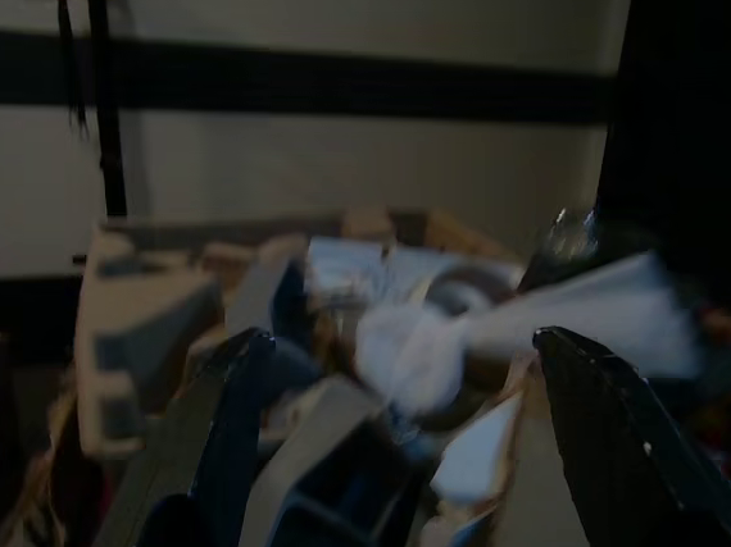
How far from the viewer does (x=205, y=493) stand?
6.9 cm

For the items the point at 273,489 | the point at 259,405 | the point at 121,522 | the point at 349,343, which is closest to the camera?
the point at 121,522

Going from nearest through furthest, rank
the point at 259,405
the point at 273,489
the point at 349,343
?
1. the point at 259,405
2. the point at 273,489
3. the point at 349,343

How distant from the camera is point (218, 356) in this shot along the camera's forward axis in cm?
9.2

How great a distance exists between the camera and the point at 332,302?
10.39 inches

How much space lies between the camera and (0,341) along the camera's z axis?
1.158ft

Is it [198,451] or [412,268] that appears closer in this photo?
[198,451]

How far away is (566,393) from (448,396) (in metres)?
0.12

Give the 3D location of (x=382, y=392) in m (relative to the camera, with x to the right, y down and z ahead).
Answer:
(0.007, 0.051, 0.223)

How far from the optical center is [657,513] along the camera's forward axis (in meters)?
0.07

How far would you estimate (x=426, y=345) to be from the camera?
0.23 meters

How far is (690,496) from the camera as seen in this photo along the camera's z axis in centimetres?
6.4

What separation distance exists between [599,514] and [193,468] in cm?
6.2

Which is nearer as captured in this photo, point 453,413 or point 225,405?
point 225,405

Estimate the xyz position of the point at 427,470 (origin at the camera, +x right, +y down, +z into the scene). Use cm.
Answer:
(2.1, 6.8, 18.0)

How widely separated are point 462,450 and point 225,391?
0.12 metres

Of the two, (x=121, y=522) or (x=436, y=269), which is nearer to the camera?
(x=121, y=522)

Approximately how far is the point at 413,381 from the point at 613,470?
0.15 meters

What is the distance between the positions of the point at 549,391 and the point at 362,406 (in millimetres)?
93

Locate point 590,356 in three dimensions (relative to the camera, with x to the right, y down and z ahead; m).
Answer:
(0.039, 0.014, 0.091)

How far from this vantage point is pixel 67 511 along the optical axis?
0.17m

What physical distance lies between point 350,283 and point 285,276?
1.44 inches

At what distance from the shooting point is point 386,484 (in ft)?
0.60
